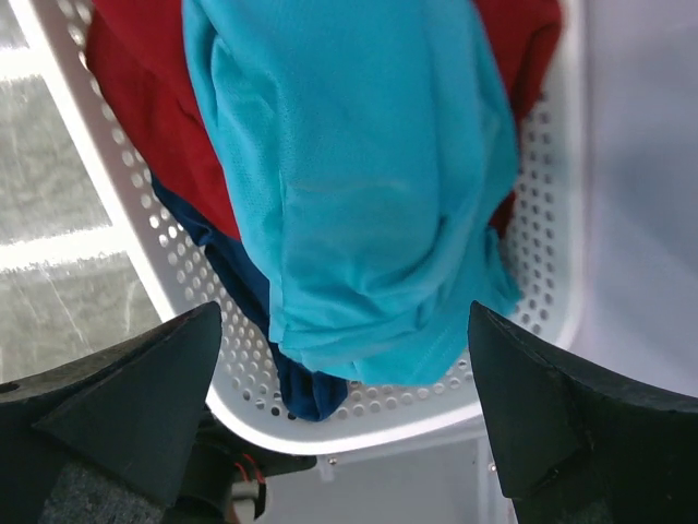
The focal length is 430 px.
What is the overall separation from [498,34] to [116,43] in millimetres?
176

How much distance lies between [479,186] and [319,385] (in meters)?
0.18

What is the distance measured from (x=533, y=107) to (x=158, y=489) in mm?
249

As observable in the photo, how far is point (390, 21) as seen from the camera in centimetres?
13.4

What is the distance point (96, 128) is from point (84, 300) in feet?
0.56

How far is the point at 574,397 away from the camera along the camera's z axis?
7.5 centimetres

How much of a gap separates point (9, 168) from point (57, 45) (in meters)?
0.14

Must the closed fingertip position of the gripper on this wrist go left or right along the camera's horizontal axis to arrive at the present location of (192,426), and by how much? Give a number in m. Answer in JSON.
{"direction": "left", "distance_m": 0.043}

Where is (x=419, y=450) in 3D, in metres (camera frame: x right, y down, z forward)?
(0.061, 0.187, 0.420)

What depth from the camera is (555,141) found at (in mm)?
238

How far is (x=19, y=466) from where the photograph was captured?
6.2 centimetres

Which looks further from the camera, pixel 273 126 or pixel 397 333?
pixel 397 333

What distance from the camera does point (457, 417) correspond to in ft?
0.95

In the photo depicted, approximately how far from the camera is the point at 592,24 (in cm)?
22.2

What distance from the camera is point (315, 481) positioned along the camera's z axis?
1.376 ft

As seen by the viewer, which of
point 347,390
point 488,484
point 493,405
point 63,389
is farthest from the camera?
point 488,484

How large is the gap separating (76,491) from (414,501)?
0.45 metres

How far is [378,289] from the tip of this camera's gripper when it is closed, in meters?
0.04

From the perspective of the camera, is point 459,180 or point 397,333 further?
point 397,333

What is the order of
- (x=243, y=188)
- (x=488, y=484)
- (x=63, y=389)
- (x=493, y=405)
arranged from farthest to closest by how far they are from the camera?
(x=488, y=484)
(x=243, y=188)
(x=493, y=405)
(x=63, y=389)

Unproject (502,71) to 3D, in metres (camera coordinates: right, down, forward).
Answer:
(0.069, -0.090, 0.203)

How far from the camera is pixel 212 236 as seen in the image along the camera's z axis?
0.24 m

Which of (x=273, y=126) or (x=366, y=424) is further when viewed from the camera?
(x=366, y=424)

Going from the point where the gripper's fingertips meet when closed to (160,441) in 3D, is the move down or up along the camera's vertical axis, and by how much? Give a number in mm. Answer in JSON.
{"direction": "down", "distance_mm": 26}

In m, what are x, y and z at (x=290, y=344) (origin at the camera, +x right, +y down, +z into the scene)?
(-0.032, 0.041, 0.206)

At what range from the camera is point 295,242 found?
17.4cm

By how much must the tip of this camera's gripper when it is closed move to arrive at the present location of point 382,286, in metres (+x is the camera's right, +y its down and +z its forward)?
(0.016, -0.007, 0.036)
